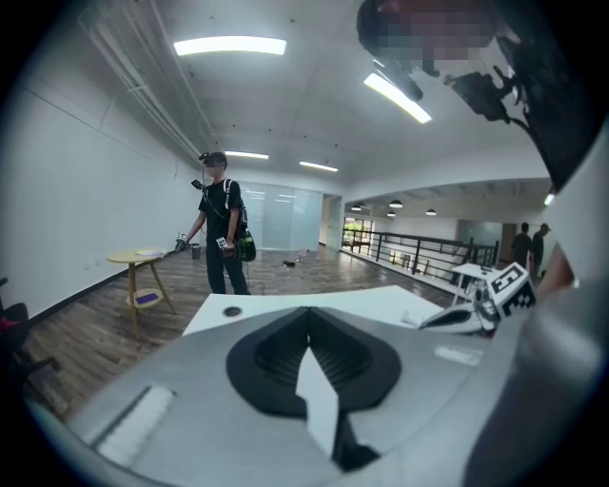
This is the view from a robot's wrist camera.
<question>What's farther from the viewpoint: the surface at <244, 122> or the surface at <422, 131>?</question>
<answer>the surface at <244, 122></answer>
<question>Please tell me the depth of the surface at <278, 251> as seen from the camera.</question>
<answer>4.68m</answer>
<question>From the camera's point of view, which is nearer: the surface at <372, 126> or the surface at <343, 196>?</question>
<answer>the surface at <372, 126></answer>
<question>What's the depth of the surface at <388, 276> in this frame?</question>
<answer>2.98m</answer>
